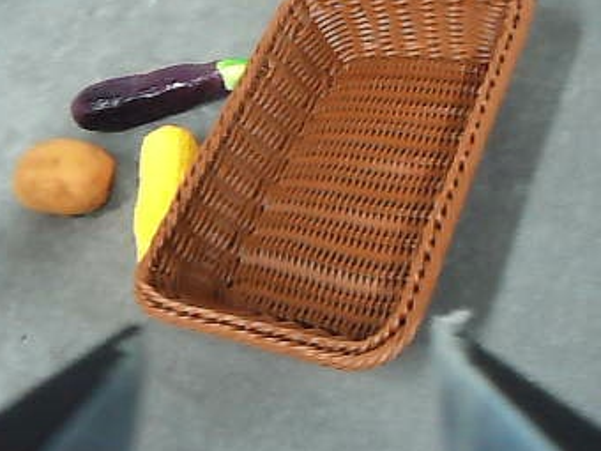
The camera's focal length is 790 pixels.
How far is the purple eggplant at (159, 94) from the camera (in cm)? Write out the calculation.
Actual span ≈ 3.8 cm
Endpoints: (155, 71), (164, 116)
Span in pixels = √((164 − 155)² + (116 − 71)²) = 46 px
Depth = focal length × actual span ÷ span in pixels = 790 × 3.8 ÷ 46 = 65.3 cm
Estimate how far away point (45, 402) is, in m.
0.098
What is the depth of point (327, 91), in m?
0.610
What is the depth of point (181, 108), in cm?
66.4
